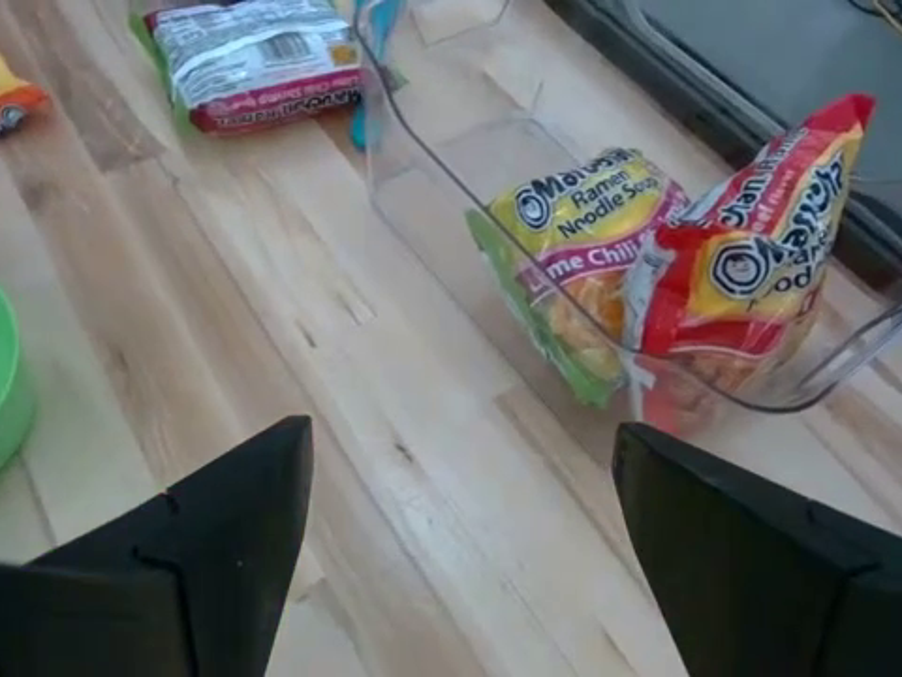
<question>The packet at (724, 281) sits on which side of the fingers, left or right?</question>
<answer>right</answer>
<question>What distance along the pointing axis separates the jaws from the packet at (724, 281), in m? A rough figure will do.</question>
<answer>around 0.12 metres</answer>
